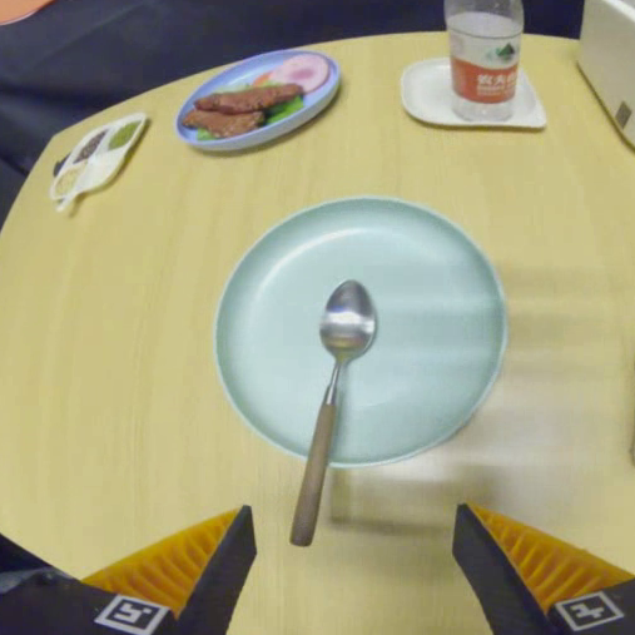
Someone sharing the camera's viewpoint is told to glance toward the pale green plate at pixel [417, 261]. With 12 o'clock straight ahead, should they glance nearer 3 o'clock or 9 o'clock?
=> 3 o'clock.
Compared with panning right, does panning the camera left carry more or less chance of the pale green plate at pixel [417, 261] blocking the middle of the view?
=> Less.
